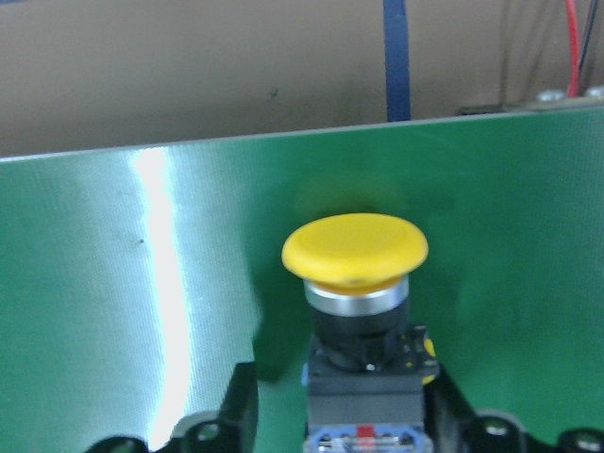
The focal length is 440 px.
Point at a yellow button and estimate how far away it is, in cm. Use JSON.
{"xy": [346, 252], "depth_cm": 11.6}
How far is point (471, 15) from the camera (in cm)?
18.6
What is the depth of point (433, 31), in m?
0.189
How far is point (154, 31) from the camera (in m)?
0.198
